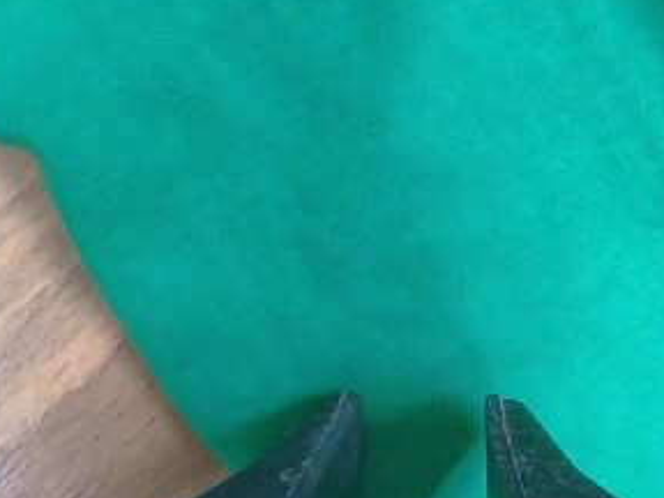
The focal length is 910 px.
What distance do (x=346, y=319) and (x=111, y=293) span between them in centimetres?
3.7

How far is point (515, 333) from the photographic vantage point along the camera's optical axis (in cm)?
15.8

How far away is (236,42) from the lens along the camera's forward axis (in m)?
0.141

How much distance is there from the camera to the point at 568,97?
0.156m

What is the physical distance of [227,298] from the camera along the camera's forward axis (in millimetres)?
143

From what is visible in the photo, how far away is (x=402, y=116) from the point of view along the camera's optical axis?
0.489 feet

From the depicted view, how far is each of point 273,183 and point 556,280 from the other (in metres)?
0.053

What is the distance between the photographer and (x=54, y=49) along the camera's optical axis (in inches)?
5.26

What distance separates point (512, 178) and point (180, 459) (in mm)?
72

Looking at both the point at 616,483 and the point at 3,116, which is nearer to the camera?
the point at 3,116

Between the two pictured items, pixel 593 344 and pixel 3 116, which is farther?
pixel 593 344

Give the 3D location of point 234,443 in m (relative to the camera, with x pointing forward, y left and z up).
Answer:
(0.147, 0.015, -0.031)

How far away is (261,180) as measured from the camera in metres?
0.144

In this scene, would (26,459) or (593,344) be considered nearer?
(26,459)

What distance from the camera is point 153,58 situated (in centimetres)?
13.7

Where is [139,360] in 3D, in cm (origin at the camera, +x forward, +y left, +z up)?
(14.2, 2.9, -1.7)

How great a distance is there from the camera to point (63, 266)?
137mm

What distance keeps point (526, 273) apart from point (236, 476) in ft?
0.234

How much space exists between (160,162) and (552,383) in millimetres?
78

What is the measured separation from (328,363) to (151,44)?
5.6 cm

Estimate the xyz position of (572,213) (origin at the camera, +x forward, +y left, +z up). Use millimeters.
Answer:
(158, -43, 6)
